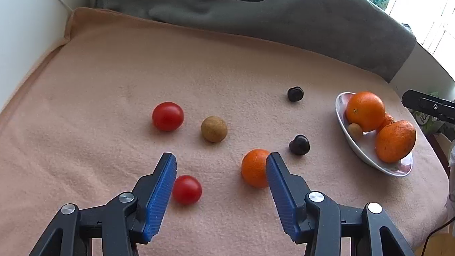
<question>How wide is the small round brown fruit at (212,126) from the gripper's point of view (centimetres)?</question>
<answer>2.8 cm</answer>
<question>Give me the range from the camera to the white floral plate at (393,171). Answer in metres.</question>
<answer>0.209 m</answer>
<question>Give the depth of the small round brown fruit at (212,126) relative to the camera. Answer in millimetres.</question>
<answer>212 mm</answer>
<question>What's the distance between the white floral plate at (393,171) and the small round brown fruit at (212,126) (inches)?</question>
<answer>10.4 in</answer>
